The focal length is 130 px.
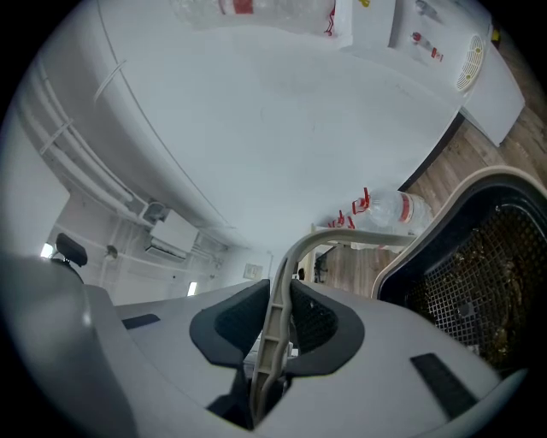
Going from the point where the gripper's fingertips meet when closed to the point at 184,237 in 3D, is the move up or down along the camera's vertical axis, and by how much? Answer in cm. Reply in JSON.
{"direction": "down", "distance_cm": 30.4}

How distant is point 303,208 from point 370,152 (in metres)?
0.75

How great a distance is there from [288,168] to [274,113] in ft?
1.28

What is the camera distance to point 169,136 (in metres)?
0.78

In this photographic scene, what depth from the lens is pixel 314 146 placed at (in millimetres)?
723

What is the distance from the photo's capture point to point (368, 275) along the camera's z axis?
45.60 inches

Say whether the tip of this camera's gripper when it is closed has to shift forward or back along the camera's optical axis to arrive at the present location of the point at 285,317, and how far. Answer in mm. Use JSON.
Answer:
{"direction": "back", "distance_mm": 24}

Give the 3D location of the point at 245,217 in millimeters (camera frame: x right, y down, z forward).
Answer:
(-398, 22, 1654)

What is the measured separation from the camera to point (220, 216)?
175.9 centimetres

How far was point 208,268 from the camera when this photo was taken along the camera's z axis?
274.5 centimetres

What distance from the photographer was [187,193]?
1.42 metres

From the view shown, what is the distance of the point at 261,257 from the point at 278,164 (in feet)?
8.59

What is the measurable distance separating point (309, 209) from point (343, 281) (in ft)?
4.22

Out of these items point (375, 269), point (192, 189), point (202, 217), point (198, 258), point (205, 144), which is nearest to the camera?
point (205, 144)

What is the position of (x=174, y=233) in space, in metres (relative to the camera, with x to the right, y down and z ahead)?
(-1.576, 0.279, 1.693)

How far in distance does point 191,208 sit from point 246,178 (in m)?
1.23

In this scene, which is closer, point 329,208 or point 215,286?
point 329,208

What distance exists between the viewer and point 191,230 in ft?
6.57

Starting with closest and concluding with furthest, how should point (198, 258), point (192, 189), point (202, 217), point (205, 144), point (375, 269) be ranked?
point (205, 144) → point (375, 269) → point (192, 189) → point (202, 217) → point (198, 258)

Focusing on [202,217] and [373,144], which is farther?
[202,217]

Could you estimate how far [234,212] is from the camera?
5.217 ft

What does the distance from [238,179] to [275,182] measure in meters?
0.33

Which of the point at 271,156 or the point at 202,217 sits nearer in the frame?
the point at 271,156

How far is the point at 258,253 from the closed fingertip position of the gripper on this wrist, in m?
3.18

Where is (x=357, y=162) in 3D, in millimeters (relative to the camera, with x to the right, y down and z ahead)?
(537, -350, 733)

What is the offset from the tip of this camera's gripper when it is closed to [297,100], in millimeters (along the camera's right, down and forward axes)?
(118, -644, 418)

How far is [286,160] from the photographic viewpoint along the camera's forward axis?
0.85 metres
